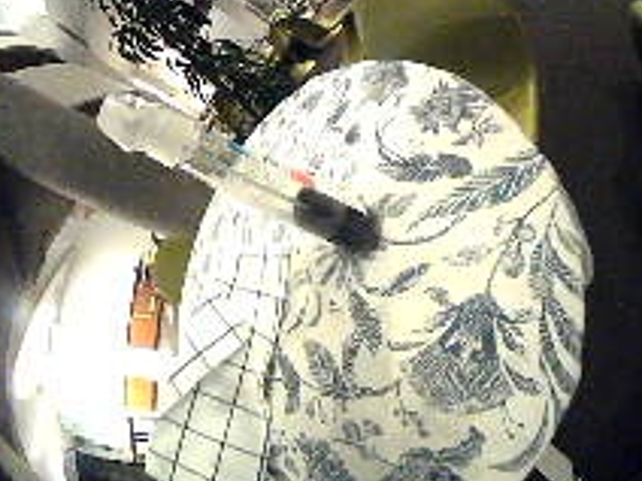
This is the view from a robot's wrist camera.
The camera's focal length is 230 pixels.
the blue floral tablecloth located at (440, 310) or the yellow chair located at (440, 22) nearer to camera
Answer in a sentence.
Checking the blue floral tablecloth located at (440, 310) against the yellow chair located at (440, 22), the one with less depth is the blue floral tablecloth.
Is the surface at (228, 294) more distant from the camera than 20 centimetres?
Yes
What's the range from the camera to the surface at (410, 92)? Answer in a sentence.
Measured from the camera, the surface at (410, 92) is 22.9 centimetres away.
How far back from the lens is the surface at (467, 349)? Answer in a sentence.
Along the camera's viewing axis, the surface at (467, 349) is 13.2 centimetres out.
what depth is the surface at (437, 158) at
Answer in a sentence.
The distance from the camera to the surface at (437, 158) comes out to 18.6 centimetres.
What is the Euclidean distance between the yellow chair located at (440, 22) and the blue floral tablecloth located at (440, 310)? Answer in a sentence.
The Euclidean distance from the yellow chair located at (440, 22) to the blue floral tablecloth located at (440, 310) measures 67.8 centimetres.
How far is the surface at (316, 152) from where the picture was taken? Tell me briefly.
The surface at (316, 152) is at a depth of 34.1 centimetres.
